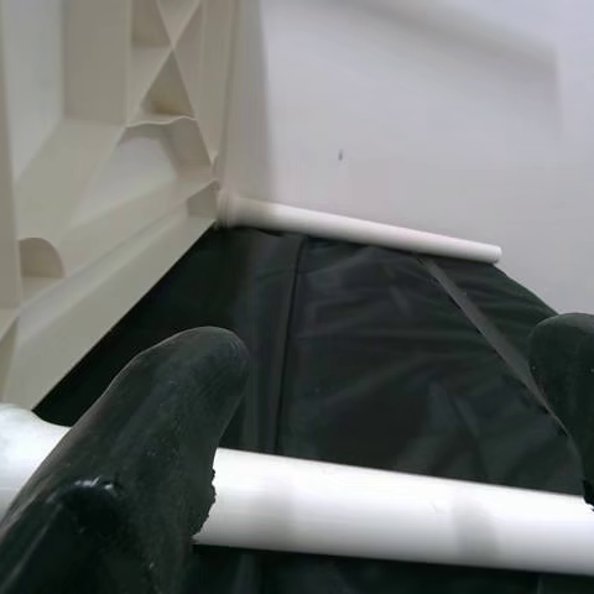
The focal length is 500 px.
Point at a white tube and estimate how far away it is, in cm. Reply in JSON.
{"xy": [236, 209], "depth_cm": 62.0}
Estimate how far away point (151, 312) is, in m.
0.342
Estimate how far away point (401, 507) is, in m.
0.187
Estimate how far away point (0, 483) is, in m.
0.154
